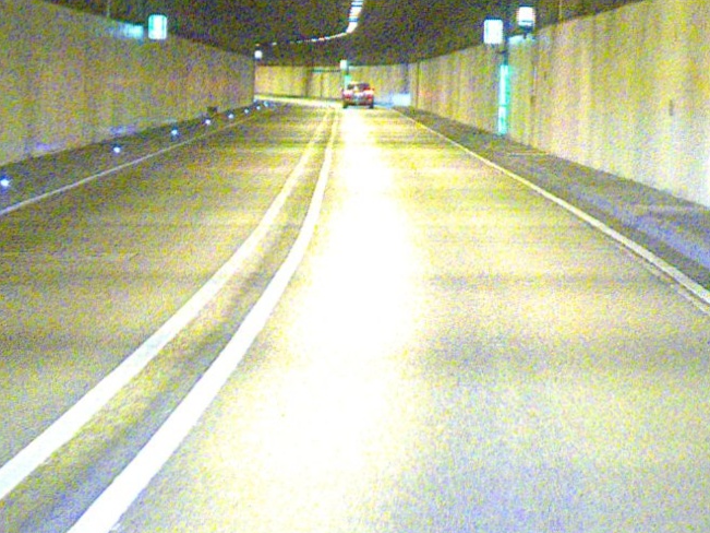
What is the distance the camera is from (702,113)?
4811cm

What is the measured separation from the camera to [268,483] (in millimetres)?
14266

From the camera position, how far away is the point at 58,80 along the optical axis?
62510mm

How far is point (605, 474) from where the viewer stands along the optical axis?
14.7 m

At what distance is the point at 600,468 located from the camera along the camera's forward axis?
14847 millimetres

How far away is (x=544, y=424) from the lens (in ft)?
55.0

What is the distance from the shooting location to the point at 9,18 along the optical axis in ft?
177

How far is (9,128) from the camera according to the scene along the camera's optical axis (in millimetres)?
54470

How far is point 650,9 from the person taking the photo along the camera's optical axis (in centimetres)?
5889

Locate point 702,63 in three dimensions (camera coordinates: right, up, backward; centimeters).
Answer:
(452, 261, -4845)
